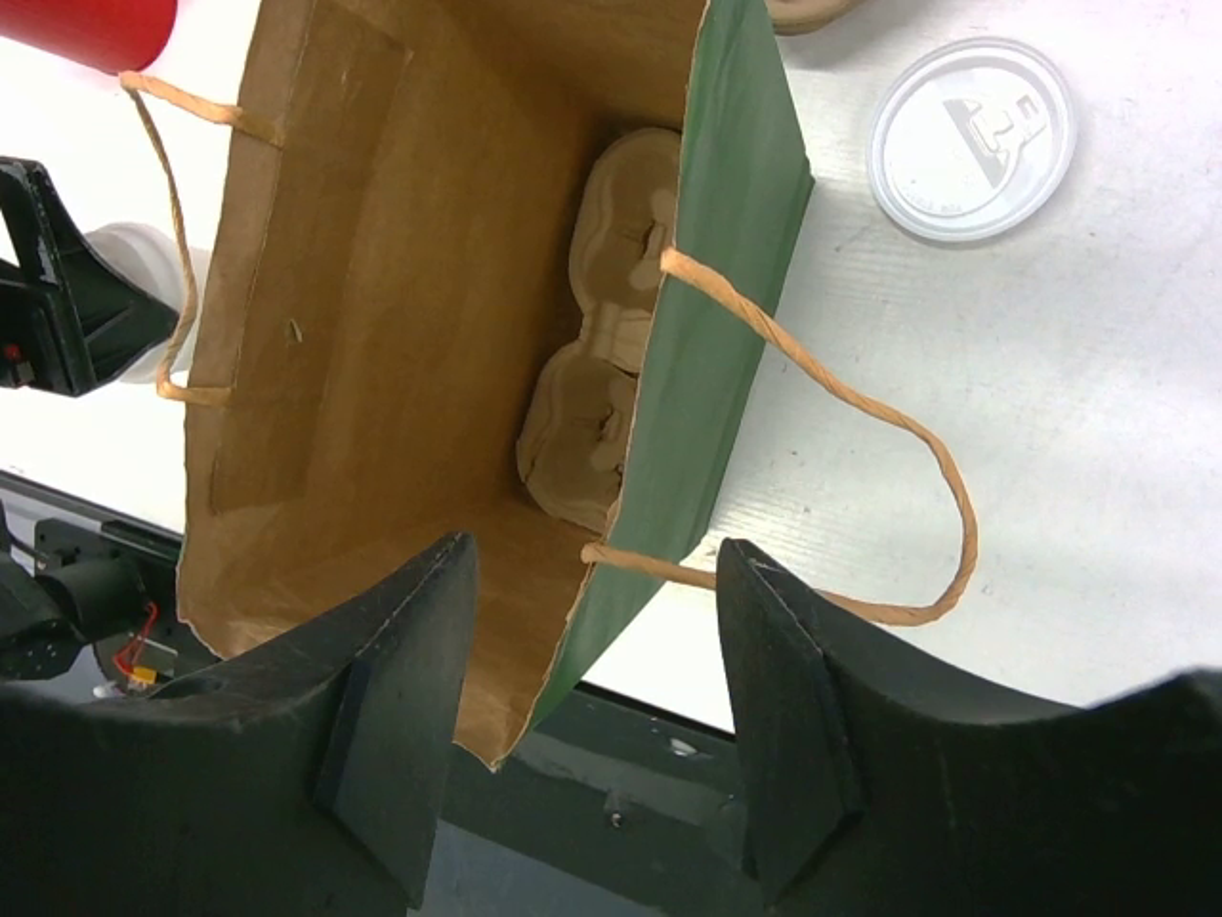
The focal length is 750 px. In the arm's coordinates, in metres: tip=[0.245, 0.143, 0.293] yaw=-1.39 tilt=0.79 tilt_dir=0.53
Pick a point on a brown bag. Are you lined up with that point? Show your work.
Brown bag: pixel (417, 138)
Where the gripper would land if it went straight down: (768, 422)
Error right in the image ~ -0.099 m
Error up in the image ~ 0.111 m
Image right, in the arm's axes = (cos(yaw), sin(yaw)) = (cos(-1.39), sin(-1.39)) = (0.180, -0.984)
Image up, in the arm's axes = (-sin(yaw), cos(yaw)) = (0.984, 0.180)
Move = error right * image right + error up * image up = -0.099 * (0.180, -0.984) + 0.111 * (0.984, 0.180) = (0.091, 0.117) m
Goal = tip + move = (0.245, 0.143) + (0.091, 0.117) = (0.336, 0.260) m
Distance to move = sqrt(0.091**2 + 0.117**2) = 0.148 m
Lined up (within 0.02 m)? 0.148 >= 0.02, so no
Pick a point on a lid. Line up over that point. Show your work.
Lid: pixel (974, 134)
Where the gripper would land if it went straight down: (768, 422)
Error right in the image ~ 0.096 m
Error up in the image ~ 0.147 m
Image right, in the arm's axes = (cos(yaw), sin(yaw)) = (cos(-1.39), sin(-1.39)) = (0.180, -0.984)
Image up, in the arm's axes = (-sin(yaw), cos(yaw)) = (0.984, 0.180)
Move = error right * image right + error up * image up = 0.096 * (0.180, -0.984) + 0.147 * (0.984, 0.180) = (0.162, -0.068) m
Goal = tip + move = (0.245, 0.143) + (0.162, -0.068) = (0.407, 0.075) m
Distance to move = sqrt(0.162**2 + (-0.068)**2) = 0.176 m
Lined up before moving (within 0.02 m)? 0.176 >= 0.02, so no
